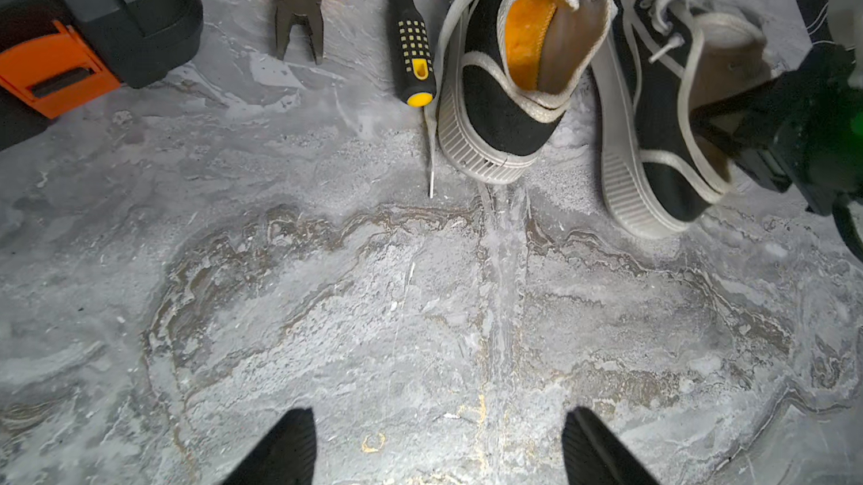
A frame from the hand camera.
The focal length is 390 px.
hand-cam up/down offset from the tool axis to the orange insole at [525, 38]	67 millimeters up.
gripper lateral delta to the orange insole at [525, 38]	64 millimeters right.
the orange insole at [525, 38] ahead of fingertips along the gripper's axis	258 millimeters.
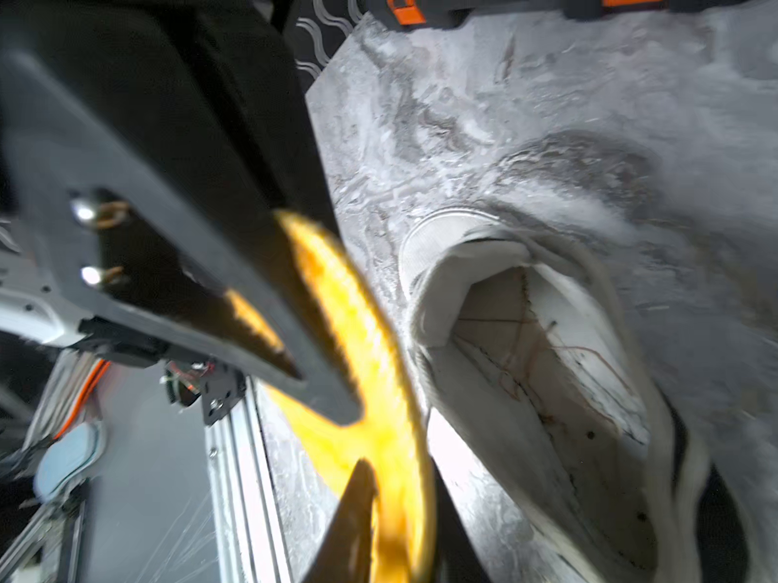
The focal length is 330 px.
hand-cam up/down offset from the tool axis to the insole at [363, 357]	43 millimeters up.
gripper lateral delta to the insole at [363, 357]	8 millimeters left.
